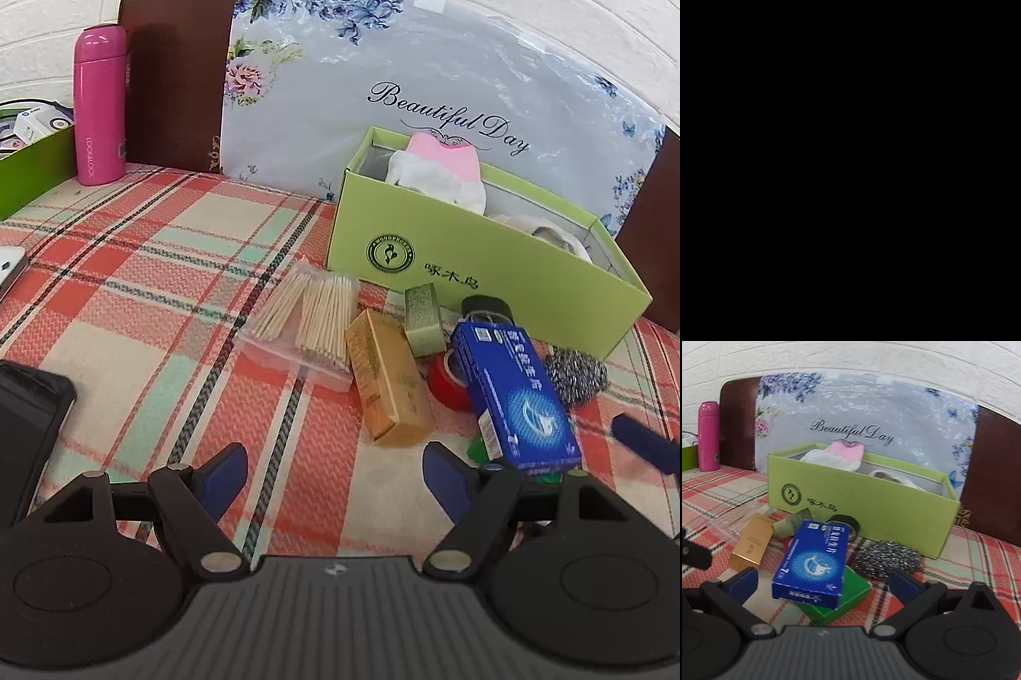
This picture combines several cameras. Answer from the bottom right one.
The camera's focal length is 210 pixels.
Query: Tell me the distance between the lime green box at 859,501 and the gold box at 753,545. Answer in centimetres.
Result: roughly 14.4 cm
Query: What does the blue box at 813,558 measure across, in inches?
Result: Something like 2.2 in.
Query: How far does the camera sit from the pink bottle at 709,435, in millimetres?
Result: Depth: 481 mm.
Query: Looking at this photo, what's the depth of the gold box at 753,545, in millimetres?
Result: I'd say 218 mm.
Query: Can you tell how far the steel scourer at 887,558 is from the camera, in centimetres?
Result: Roughly 21.2 cm from the viewpoint.
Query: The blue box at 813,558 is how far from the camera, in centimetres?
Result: 18.9 cm.
